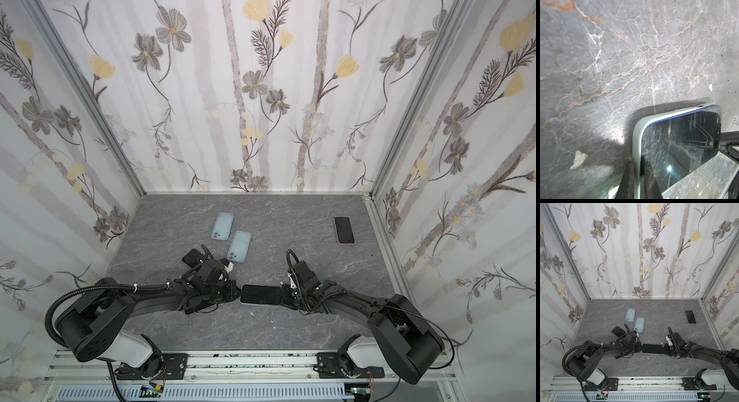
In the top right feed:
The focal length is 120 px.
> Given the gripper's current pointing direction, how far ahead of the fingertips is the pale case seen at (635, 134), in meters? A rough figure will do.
approximately 0.01 m
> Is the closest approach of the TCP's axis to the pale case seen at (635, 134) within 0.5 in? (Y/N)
N
